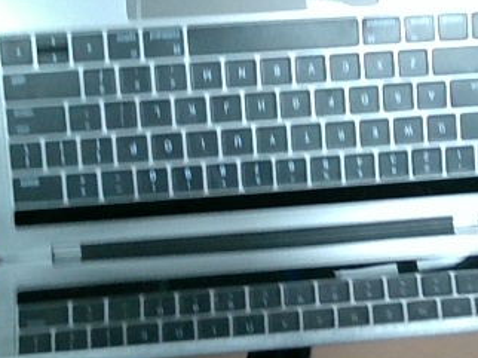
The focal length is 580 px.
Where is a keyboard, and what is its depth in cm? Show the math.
Pixel: (129, 115)
Edges: (248, 23), (261, 191)
Span in the image = √((261 − 248)² + (191 − 23)²) = 169 px
True span ≈ 9.2 cm
Depth = focal length × true span ÷ span in the image = 580 × 9.2 ÷ 169 = 31.6 cm
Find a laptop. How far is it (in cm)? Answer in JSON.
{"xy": [251, 60], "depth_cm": 31.1}
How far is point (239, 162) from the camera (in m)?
0.31
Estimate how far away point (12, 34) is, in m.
0.30
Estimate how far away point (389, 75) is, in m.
0.32
